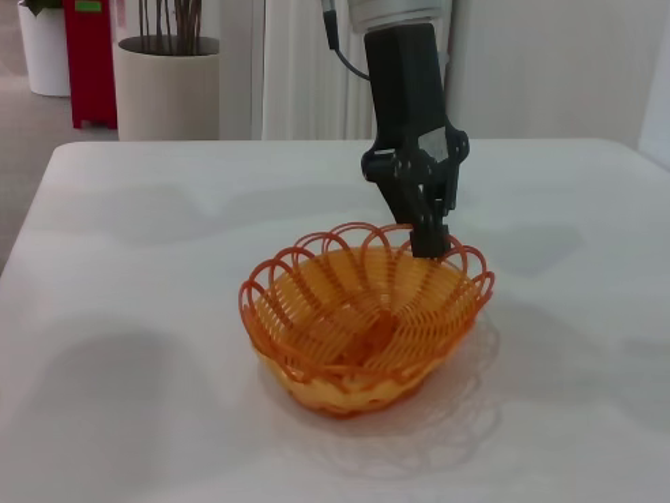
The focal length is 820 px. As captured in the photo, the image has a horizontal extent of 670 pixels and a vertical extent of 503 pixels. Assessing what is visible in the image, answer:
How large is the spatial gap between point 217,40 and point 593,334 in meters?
1.996

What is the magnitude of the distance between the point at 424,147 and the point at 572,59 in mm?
785

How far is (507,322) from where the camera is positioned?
551 millimetres

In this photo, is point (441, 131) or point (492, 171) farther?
point (492, 171)

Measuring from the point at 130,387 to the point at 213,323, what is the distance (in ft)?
0.273

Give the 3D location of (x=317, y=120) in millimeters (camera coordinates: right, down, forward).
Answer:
(-37, -285, 1783)

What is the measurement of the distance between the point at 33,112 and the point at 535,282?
3.281m

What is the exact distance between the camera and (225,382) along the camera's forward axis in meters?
0.472

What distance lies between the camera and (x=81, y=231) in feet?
2.150

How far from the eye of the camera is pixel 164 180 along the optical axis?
770 mm

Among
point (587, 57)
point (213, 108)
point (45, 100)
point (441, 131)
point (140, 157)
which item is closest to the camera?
point (441, 131)

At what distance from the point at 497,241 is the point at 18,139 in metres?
2.863

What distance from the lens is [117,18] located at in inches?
125.16

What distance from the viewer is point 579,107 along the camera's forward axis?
3.827 ft

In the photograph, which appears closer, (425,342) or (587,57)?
(425,342)

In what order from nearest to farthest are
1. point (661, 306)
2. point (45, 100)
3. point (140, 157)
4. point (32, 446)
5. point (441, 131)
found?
point (32, 446)
point (441, 131)
point (661, 306)
point (140, 157)
point (45, 100)

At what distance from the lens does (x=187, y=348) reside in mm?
503

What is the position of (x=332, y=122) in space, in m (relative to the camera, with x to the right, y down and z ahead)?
(-0.004, -0.280, 1.774)

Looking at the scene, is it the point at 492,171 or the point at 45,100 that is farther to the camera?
the point at 45,100

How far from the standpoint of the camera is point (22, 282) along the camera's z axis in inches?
22.46

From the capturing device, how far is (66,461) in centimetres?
40.4

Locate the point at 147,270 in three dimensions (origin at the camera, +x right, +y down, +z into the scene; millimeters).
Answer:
(-136, 14, 597)

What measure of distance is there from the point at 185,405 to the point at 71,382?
0.227 feet
